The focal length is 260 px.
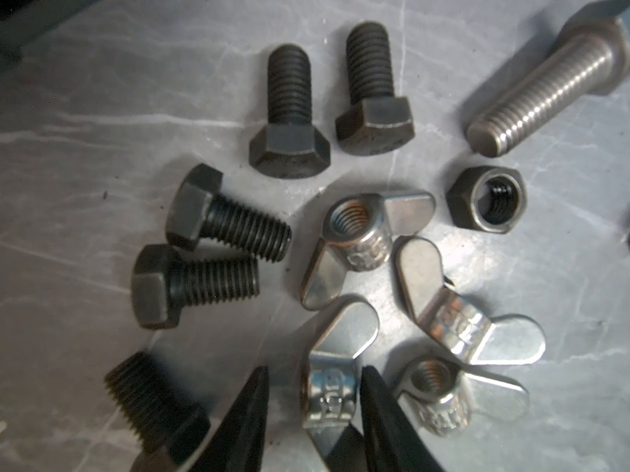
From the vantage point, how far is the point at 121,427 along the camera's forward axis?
0.314ft

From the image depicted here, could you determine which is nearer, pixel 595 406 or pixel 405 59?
pixel 405 59

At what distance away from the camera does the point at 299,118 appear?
0.076 metres

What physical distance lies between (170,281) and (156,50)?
0.070 m

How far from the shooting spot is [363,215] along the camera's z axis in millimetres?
81

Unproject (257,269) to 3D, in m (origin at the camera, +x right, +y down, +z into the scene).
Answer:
(-0.018, 0.010, 0.084)

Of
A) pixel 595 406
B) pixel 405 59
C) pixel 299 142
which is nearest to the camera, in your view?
pixel 299 142

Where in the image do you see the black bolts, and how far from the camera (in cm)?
(216, 281), 8.0 cm

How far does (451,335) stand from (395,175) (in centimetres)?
5.3

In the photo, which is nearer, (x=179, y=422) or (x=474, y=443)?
(x=179, y=422)

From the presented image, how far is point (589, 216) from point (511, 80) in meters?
0.059

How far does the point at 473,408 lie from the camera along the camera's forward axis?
9.2cm

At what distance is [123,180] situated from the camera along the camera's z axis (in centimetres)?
8.8

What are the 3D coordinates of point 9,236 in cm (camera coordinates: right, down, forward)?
(-10.0, 0.0, 8.6)

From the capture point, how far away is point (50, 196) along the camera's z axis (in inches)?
3.39

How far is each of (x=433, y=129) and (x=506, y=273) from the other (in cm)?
6.0

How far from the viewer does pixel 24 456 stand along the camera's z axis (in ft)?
0.308

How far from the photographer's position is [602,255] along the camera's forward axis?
10.6 centimetres
